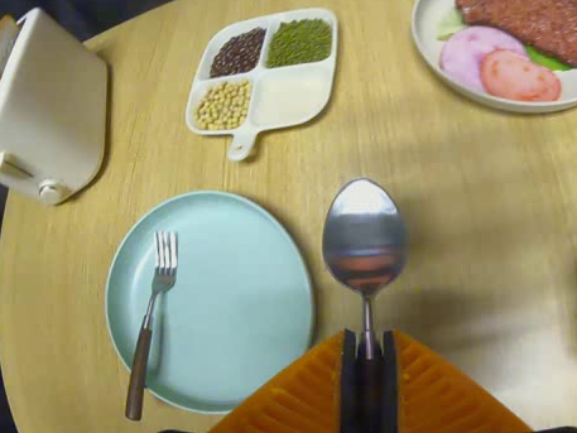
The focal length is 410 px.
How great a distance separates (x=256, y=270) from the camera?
32.3 centimetres

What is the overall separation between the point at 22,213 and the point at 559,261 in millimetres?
630

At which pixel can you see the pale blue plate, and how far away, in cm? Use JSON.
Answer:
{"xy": [234, 304], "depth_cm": 32.5}

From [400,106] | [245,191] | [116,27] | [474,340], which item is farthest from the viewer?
[116,27]

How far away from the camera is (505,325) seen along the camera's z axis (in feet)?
0.789

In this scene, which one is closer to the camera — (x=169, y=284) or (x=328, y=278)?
(x=328, y=278)

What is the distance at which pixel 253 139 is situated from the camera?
0.350 metres

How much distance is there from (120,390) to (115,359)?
3.8 centimetres

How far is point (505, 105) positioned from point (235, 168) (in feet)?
0.789

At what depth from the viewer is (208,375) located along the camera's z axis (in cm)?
31.5

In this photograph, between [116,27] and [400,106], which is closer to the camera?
[400,106]

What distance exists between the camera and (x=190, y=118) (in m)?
0.400

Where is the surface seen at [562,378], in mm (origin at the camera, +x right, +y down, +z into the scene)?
(171, 132, 211)

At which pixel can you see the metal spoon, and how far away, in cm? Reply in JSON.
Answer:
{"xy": [365, 241], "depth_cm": 15.0}

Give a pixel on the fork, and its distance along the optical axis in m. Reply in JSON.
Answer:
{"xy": [149, 317], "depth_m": 0.330}

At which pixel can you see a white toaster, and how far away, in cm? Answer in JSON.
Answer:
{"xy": [38, 105], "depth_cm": 35.3}

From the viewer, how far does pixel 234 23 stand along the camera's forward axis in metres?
0.437

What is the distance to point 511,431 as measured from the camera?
75 millimetres

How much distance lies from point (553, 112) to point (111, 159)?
1.505 feet

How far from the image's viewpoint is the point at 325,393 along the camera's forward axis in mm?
106

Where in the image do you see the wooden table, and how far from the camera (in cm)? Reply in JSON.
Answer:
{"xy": [510, 203], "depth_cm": 26.3}

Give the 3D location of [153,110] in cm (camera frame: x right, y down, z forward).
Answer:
(-16.4, -13.6, 45.7)
